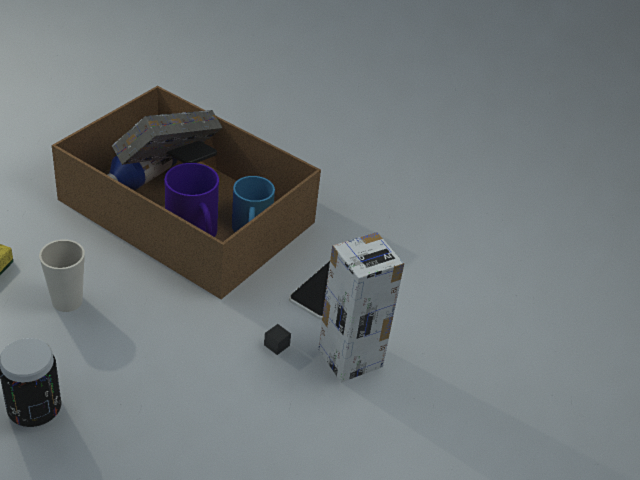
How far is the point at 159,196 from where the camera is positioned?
172.4 cm

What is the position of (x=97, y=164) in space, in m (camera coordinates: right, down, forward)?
(-0.406, -0.138, 1.736)

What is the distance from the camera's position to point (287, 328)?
1.51 metres

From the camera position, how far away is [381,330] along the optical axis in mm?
1404

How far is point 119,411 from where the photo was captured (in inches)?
53.59

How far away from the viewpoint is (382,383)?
1447 millimetres

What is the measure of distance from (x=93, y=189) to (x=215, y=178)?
0.21 meters

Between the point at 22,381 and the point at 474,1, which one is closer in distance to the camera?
the point at 22,381

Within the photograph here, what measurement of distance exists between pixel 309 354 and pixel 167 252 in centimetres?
29.8

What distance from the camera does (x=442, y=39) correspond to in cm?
226.5

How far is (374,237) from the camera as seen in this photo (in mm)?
1362

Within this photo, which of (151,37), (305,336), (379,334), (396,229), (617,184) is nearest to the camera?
(379,334)

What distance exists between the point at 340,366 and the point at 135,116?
0.66 m

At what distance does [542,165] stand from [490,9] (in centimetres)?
65.3

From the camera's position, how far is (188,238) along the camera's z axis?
151.5cm

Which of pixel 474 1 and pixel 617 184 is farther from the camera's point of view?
pixel 474 1

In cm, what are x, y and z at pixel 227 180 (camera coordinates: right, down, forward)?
(-17.3, -11.1, 177.8)
